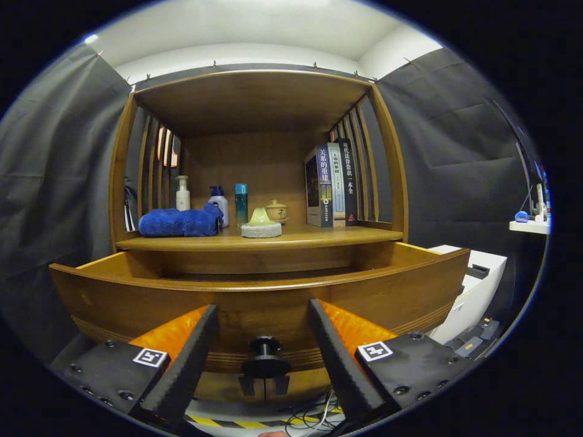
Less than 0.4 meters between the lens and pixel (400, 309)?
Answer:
Yep.
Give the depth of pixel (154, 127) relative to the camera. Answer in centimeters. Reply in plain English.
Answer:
Pixel (154, 127) has a depth from the camera of 39.8 centimeters.
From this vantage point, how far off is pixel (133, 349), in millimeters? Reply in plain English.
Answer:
Looking through the camera, pixel (133, 349) is about 49 millimeters away.
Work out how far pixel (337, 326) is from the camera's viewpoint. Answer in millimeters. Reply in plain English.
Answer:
From where the picture was taken, pixel (337, 326) is about 105 millimeters away.
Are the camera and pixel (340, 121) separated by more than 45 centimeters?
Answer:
Yep.
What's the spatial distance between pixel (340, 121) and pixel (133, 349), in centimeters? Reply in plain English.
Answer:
The distance from pixel (340, 121) to pixel (133, 349) is 72.0 centimeters.
